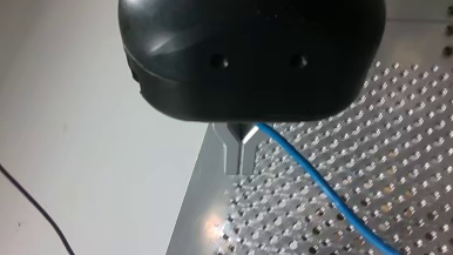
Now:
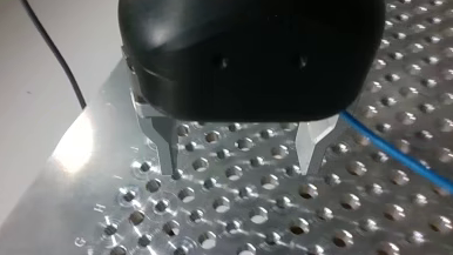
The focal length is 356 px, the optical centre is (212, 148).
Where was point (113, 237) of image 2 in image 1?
out of view
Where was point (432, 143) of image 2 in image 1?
out of view
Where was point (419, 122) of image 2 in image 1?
out of view
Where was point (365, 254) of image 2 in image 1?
out of view
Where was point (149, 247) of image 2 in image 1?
out of view
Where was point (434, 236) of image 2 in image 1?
out of view
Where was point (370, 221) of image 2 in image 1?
out of view
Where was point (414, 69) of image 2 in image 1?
out of view
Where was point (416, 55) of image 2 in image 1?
out of view
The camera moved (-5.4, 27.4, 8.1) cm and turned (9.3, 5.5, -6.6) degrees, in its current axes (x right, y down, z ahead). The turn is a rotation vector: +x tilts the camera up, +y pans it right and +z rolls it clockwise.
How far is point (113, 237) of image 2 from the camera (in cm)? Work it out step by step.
Same point in image 1: out of view, so can't triangulate
Estimated depth ≈ 18.4 cm
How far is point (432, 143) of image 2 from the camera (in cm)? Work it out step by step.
Same point in image 1: out of view, so can't triangulate
Estimated depth ≈ 19.0 cm
